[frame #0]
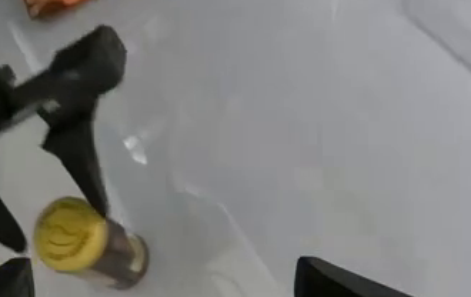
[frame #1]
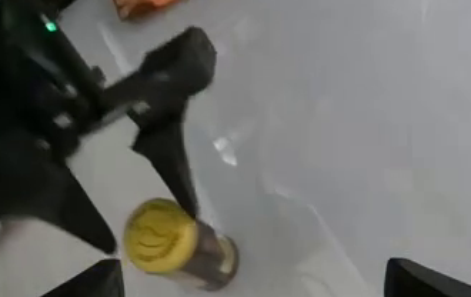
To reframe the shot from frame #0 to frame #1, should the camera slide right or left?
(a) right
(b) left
b
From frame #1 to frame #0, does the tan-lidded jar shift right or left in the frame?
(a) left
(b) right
a
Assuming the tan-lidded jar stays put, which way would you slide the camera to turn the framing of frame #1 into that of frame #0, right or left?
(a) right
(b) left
a
